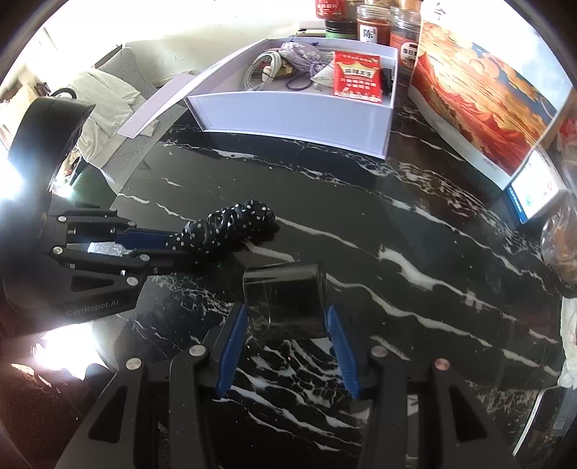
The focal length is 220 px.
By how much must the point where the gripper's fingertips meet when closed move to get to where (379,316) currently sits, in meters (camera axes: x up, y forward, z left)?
(-0.010, 0.010, -0.062)

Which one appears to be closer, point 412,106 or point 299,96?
point 299,96

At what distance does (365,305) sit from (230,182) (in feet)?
0.528

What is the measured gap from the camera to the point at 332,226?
169mm

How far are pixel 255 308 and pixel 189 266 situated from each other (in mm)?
74

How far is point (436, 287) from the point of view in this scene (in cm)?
13.8

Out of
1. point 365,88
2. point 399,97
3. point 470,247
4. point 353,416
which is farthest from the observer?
point 399,97

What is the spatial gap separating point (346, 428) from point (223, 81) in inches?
15.43

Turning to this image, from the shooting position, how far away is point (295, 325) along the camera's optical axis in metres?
0.126

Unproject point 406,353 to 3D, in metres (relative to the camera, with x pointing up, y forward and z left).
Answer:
(-0.072, 0.126, -0.083)

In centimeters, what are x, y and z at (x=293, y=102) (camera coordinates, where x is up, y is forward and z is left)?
(13.0, 16.6, -0.5)

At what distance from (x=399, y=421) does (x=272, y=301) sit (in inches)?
3.70

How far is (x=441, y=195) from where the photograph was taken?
0.164m

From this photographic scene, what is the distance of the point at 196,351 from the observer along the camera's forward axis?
7.2cm

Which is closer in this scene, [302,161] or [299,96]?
[299,96]

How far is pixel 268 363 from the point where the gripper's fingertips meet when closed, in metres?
0.046

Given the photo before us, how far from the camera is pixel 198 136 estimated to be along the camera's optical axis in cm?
24.4

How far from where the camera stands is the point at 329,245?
0.539 feet

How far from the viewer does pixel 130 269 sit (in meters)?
0.107

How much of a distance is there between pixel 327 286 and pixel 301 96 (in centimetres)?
15.7

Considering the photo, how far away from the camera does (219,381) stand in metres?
0.063

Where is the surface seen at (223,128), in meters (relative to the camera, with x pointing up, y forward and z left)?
(0.146, 0.233, 0.077)

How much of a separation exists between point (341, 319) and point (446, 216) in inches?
5.62

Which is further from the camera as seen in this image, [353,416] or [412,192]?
[412,192]

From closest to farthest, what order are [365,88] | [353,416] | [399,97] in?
[353,416] < [365,88] < [399,97]

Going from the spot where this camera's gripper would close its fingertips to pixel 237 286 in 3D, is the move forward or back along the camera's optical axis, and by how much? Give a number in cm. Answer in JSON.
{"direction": "forward", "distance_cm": 3.4}

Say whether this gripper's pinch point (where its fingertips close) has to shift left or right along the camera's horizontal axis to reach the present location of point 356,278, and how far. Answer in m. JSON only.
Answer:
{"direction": "right", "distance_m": 0.048}
